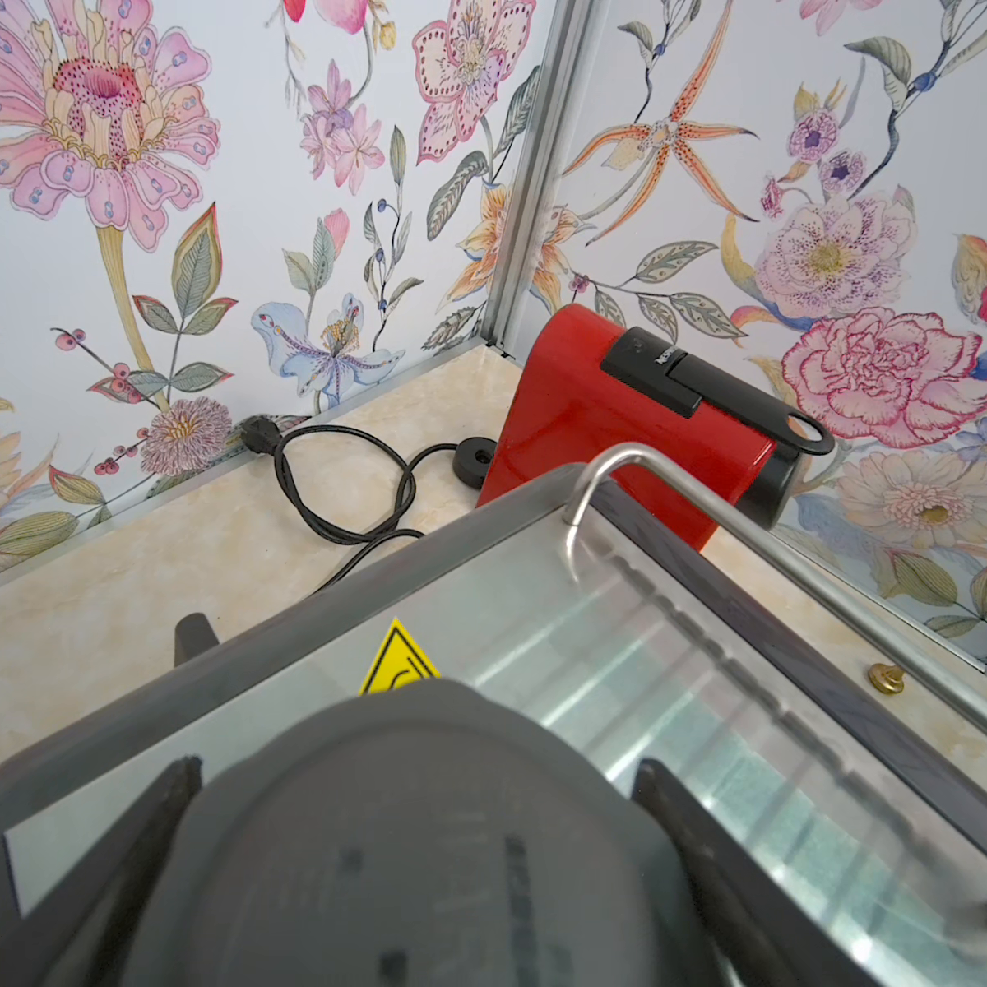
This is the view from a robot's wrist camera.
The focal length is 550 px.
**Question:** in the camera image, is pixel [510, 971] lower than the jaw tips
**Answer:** yes

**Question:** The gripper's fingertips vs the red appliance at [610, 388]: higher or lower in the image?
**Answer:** lower

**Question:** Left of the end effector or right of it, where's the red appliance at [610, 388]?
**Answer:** right

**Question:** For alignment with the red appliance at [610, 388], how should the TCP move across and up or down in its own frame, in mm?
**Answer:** 140 right, 38 down

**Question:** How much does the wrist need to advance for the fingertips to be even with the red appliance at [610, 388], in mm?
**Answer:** 327

